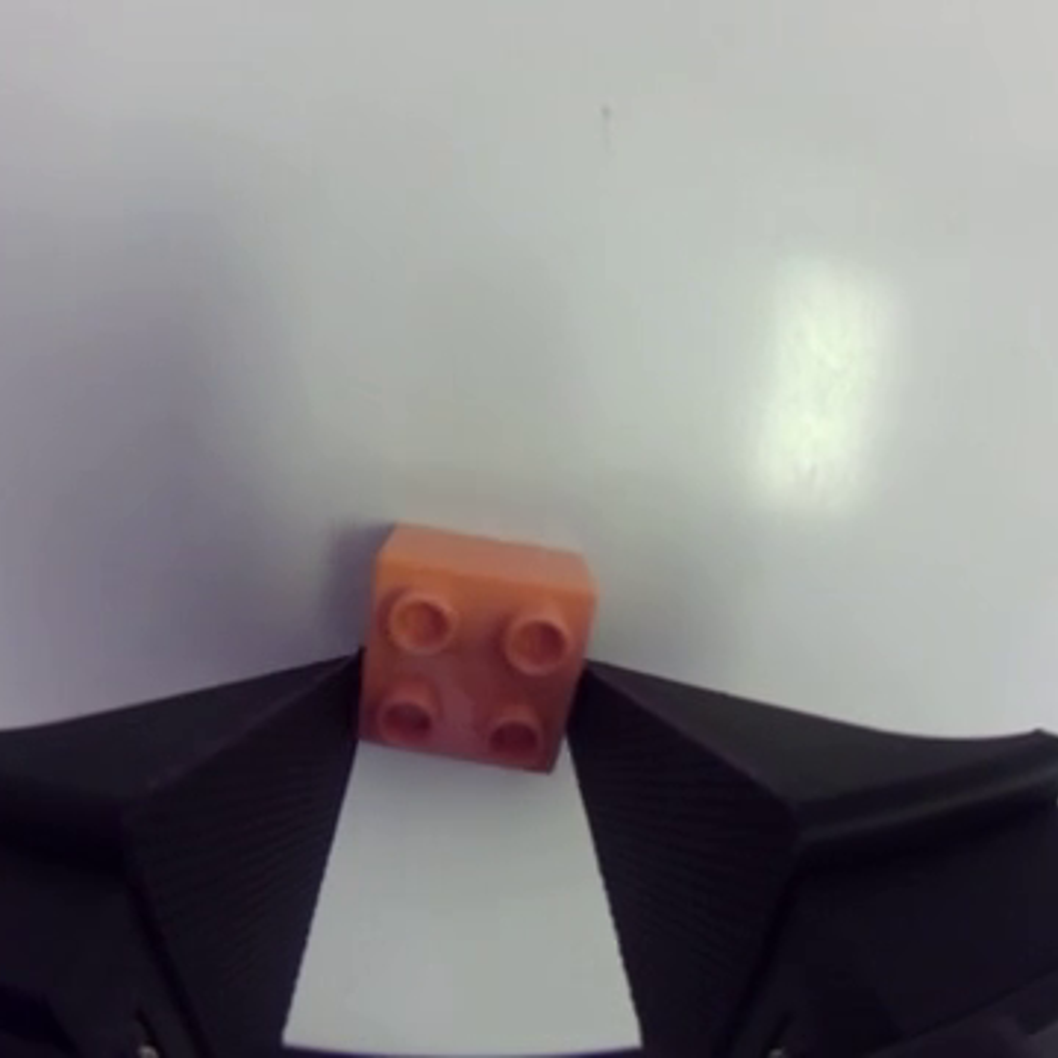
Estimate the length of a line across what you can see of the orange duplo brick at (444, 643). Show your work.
Physical size ≈ 3.7 cm
Edges: (371, 631), (579, 666)
Size in pixels = √((579 - 371)² + (666 - 631)²) = 211 px
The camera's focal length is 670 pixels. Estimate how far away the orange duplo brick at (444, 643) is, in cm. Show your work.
Depth = focal length · physical size / size in pixels = 670 · 3.7 / 211 = 11.7 cm
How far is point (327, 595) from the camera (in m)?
0.113
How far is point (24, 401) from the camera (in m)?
0.108
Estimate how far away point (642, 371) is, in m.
0.104
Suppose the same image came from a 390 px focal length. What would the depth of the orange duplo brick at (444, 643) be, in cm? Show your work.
Depth = focal length · physical size / size in pixels = 390 · 3.7 / 211 = 6.8 cm
